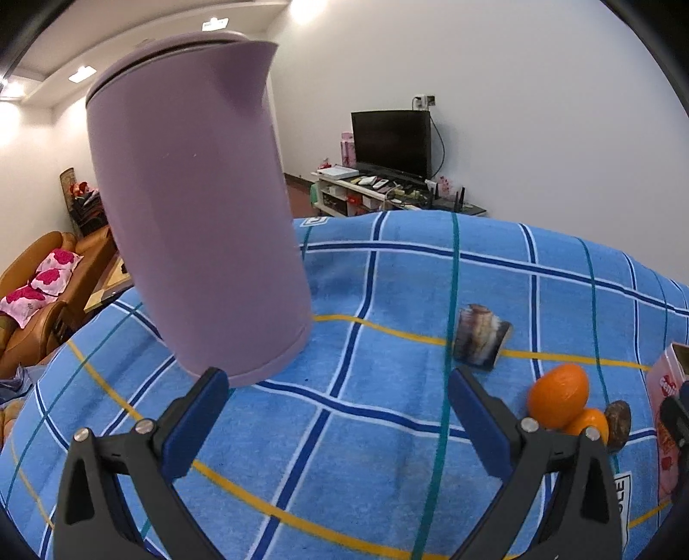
(1) How far back from the lens is point (324, 158), in inches? A rough figure will do. Return JSON.
Solution: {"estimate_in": 105}
(2) what depth is point (194, 321) at
Answer in inches. A rough figure will do. Return JSON.
Solution: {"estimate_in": 6}
(3) Say which is nearer to the lens: point (191, 216) or point (190, 309). Return JSON.
Solution: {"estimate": "point (191, 216)"}
